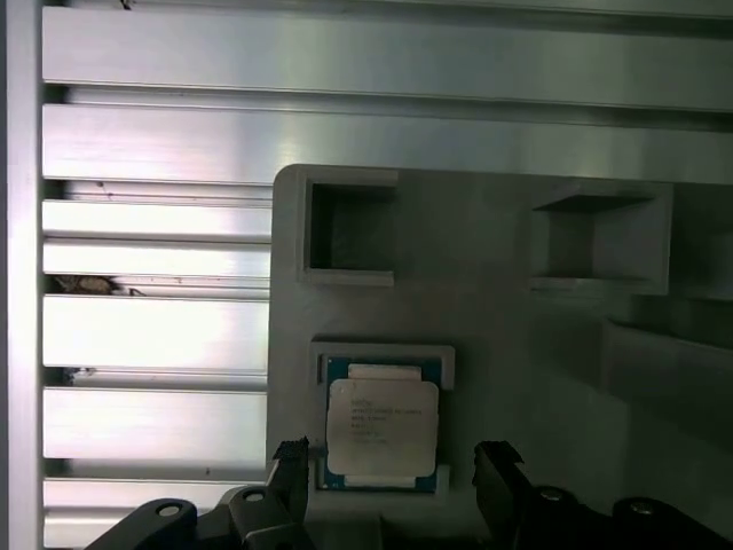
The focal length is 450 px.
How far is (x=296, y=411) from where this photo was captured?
188mm

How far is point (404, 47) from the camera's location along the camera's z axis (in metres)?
0.190

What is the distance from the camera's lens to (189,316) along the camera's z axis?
192 mm

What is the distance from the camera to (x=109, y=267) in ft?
0.628

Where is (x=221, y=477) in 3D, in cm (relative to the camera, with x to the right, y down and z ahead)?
(-6.3, 8.6, 19.7)

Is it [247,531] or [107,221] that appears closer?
[247,531]

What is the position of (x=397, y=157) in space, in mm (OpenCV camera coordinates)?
(13, -52, 191)

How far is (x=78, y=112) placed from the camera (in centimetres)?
18.7

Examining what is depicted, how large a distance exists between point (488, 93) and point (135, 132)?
0.491ft

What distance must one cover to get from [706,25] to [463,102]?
0.111m

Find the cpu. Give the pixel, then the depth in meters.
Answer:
[380,427], 0.176 meters

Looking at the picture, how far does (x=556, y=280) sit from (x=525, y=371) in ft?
0.149

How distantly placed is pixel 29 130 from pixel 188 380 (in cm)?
12.4

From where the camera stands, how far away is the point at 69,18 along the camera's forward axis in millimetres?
185

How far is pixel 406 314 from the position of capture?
0.618 feet

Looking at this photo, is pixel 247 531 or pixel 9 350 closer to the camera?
pixel 247 531

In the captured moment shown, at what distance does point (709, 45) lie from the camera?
19.4 centimetres
